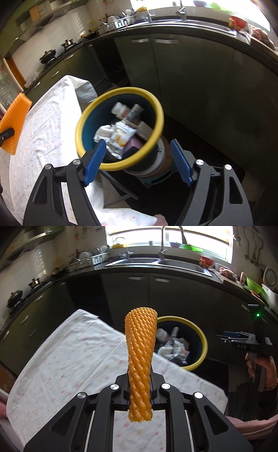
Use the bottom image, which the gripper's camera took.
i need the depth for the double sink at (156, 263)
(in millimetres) 631 mm
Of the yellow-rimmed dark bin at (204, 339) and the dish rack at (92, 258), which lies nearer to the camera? the yellow-rimmed dark bin
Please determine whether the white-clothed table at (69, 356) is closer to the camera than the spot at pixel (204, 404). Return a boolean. false
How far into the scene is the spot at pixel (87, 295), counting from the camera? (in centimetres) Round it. 94 cm
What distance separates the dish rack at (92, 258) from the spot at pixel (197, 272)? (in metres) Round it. 1.02 m
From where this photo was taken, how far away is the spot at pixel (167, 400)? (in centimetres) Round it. 7 cm
